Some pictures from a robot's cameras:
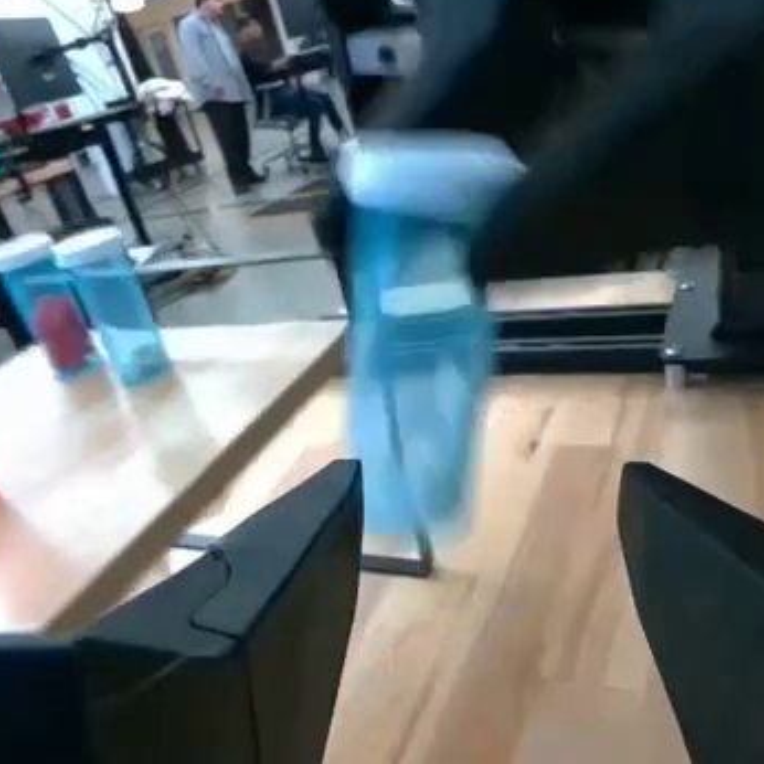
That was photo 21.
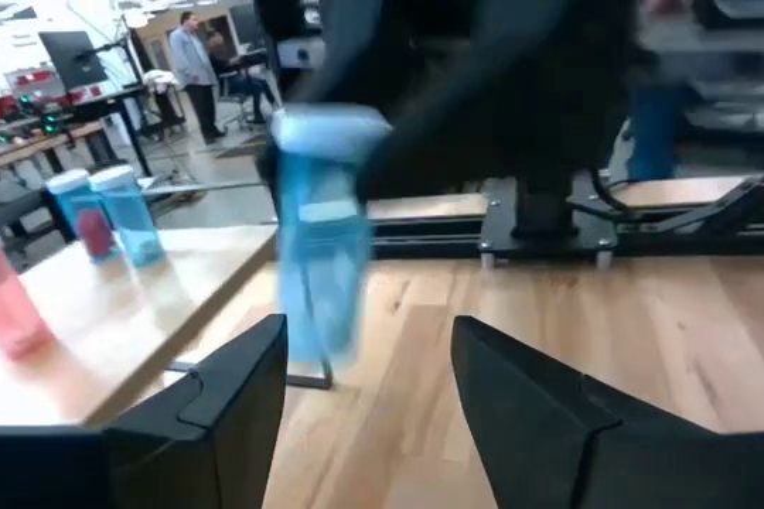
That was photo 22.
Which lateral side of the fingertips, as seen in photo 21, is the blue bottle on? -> left
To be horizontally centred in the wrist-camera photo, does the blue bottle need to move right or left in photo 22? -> right
